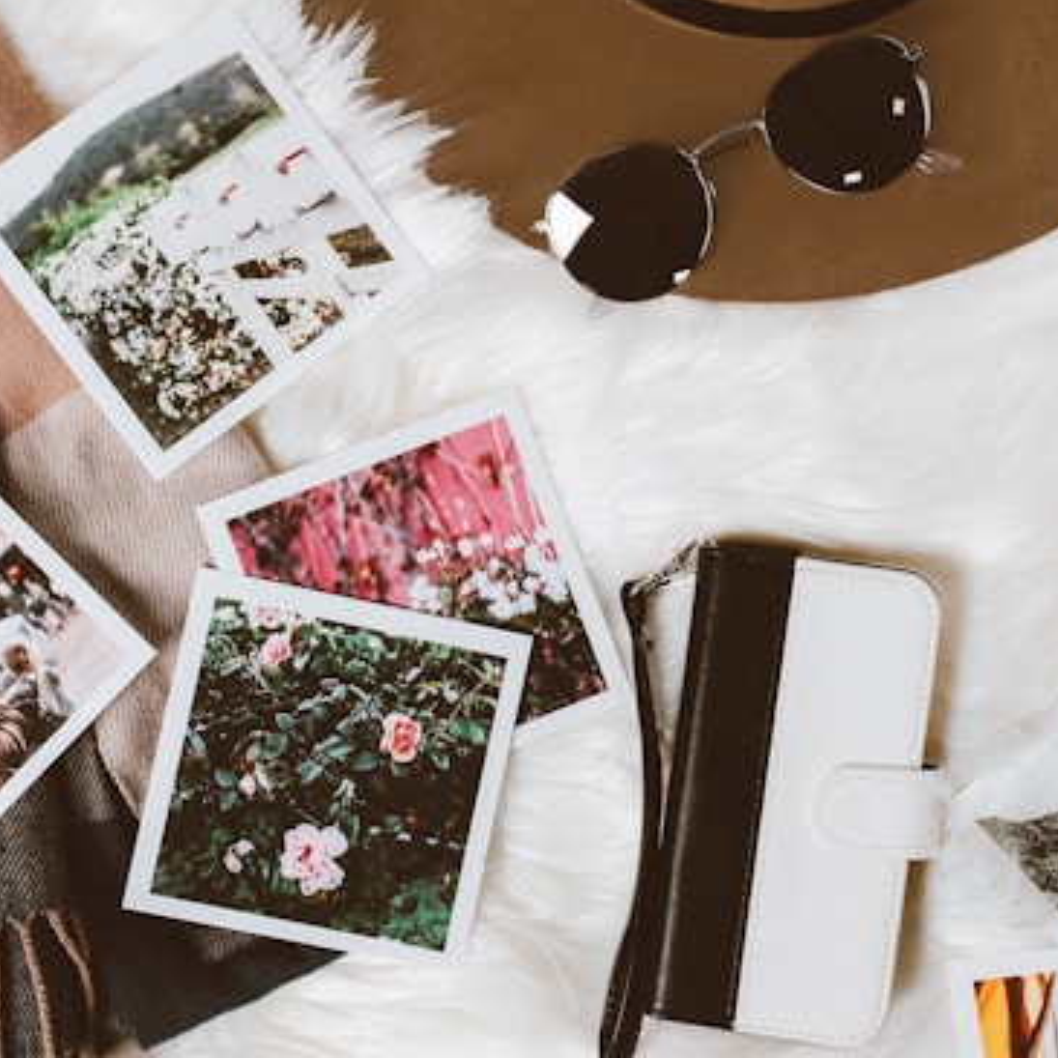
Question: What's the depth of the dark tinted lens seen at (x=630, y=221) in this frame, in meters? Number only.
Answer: 0.665

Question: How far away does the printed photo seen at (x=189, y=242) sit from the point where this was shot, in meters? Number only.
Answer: 0.688

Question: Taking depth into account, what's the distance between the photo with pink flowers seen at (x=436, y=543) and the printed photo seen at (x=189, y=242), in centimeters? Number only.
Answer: 12.3

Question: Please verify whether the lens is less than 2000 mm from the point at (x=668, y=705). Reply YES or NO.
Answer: YES

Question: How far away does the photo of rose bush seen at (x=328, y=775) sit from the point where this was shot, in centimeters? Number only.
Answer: 69.7

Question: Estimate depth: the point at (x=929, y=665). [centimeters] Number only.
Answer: 68.3

